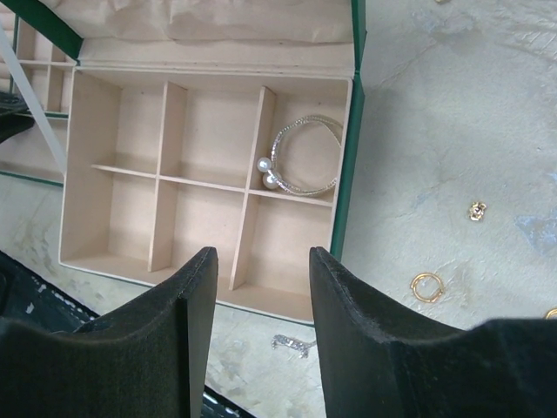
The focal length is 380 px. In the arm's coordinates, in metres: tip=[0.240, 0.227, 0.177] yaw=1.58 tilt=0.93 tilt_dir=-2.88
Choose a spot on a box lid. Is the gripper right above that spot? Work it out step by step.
Box lid: at (304, 35)
Spot straight below the gripper: (326, 232)
Offset right in the picture ≈ -0.004 m
Offset up in the picture ≈ 0.128 m
Picture right, in the arm's axes = (cos(yaw), sin(yaw)) = (cos(1.58), sin(1.58)) = (-0.009, 1.000)
Picture up, in the arm's axes = (-sin(yaw), cos(yaw)) = (-1.000, -0.009)
Move = offset right × picture right + offset up × picture up = -0.004 × (-0.009, 1.000) + 0.128 × (-1.000, -0.009) = (-0.128, -0.005) m
Target = tip + move = (0.240, 0.227) + (-0.128, -0.005) = (0.112, 0.222) m
Distance to move = √((-0.128)² + (-0.005)²) = 0.128 m
Lined up (within 0.02 m)? 0.128 ≥ 0.02, so no
